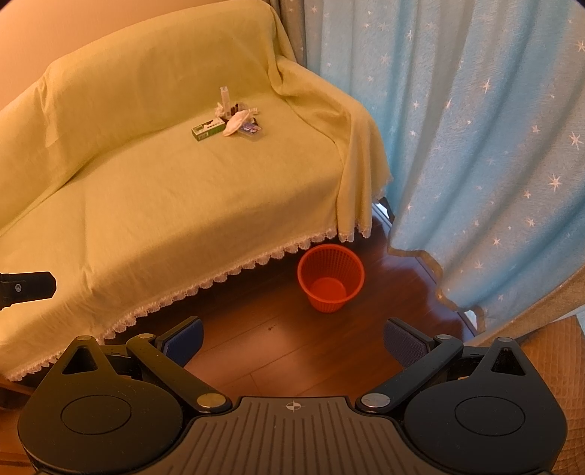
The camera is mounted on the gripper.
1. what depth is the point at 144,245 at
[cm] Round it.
About 71 cm.
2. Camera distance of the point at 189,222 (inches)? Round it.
Estimated at 29 in.
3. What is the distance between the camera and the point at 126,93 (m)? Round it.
0.79 m or so.
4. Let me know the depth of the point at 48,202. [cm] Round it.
Estimated at 85 cm.
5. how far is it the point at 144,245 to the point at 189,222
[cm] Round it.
They're about 15 cm apart.
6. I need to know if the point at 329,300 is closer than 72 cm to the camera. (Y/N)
N.
